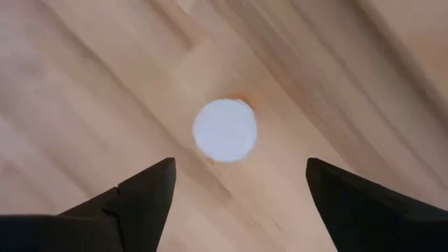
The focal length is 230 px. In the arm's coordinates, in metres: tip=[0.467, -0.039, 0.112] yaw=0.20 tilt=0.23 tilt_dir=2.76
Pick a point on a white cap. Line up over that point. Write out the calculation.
White cap: at (224, 131)
Going straight down, the gripper lands at: (251, 139)
Gap right in the picture ~ -0.018 m
Gap up in the picture ~ 0.006 m
Picture right, in the arm's axes = (cos(yaw), sin(yaw)) = (cos(0.20), sin(0.20)) = (0.980, 0.199)
Picture up, in the arm's axes = (-sin(yaw), cos(yaw)) = (-0.199, 0.980)
Move = gap right * picture right + gap up * picture up = -0.018 * (0.980, 0.199) + 0.006 * (-0.199, 0.980) = (-0.019, 0.002) m
New position = tip + move = (0.467, -0.039) + (-0.019, 0.002) = (0.448, -0.037) m
Distance to move = sqrt((-0.019)**2 + 0.002**2) = 0.019 m
Already lined up (within 0.02 m)? 0.019 < 0.02, so yes
